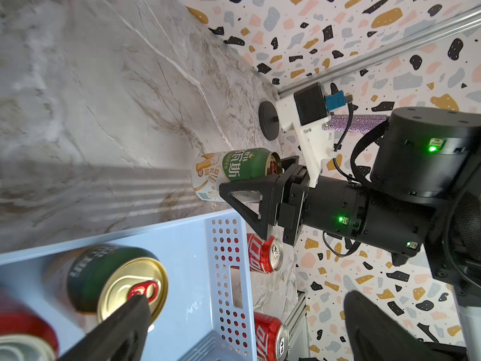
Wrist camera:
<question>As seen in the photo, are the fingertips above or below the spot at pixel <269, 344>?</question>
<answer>The fingertips appear above the spot at pixel <269, 344> in the photo.</answer>
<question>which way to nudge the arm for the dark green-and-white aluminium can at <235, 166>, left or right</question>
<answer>Should be left.</answer>
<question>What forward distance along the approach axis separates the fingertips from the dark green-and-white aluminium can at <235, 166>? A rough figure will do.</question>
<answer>Still 16cm.</answer>
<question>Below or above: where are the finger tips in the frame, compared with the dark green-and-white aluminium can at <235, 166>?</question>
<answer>The finger tips appear below the dark green-and-white aluminium can at <235, 166> in the frame.</answer>
